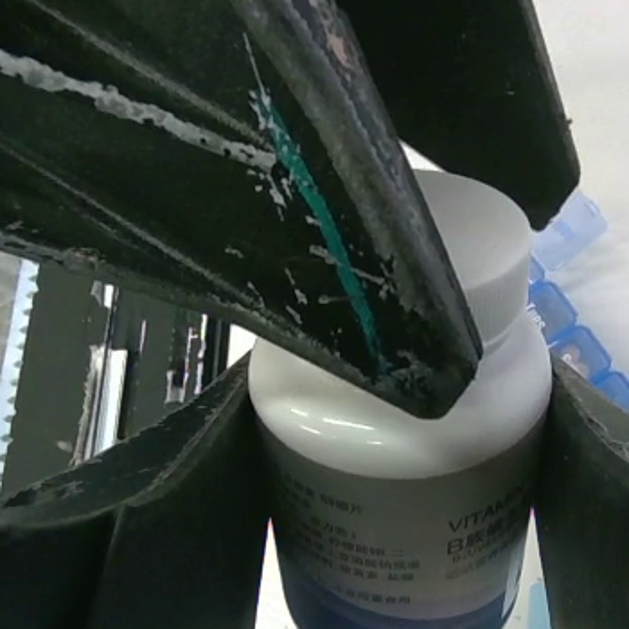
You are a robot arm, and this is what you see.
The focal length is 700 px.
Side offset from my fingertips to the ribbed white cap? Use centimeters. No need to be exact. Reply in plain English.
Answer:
1 centimetre right to line up with the ribbed white cap.
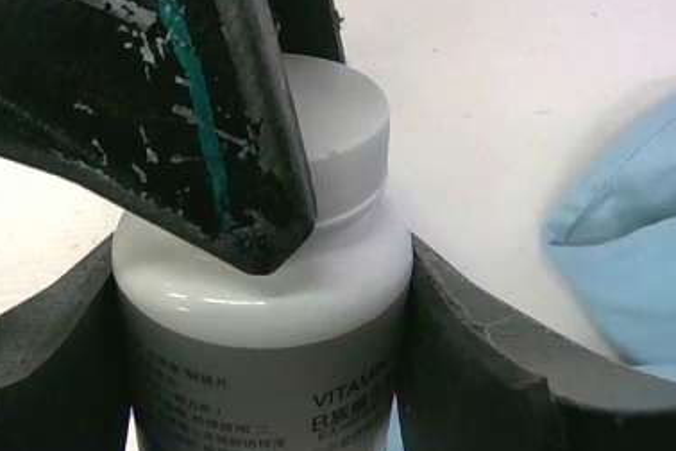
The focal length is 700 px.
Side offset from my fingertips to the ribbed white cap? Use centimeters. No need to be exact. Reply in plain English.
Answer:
1 centimetre right to line up with the ribbed white cap.
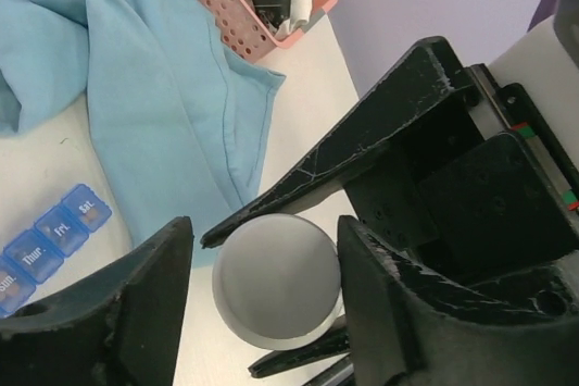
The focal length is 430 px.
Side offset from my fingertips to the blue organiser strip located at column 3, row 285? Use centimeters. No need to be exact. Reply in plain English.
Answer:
19 centimetres left to line up with the blue organiser strip located at column 3, row 285.
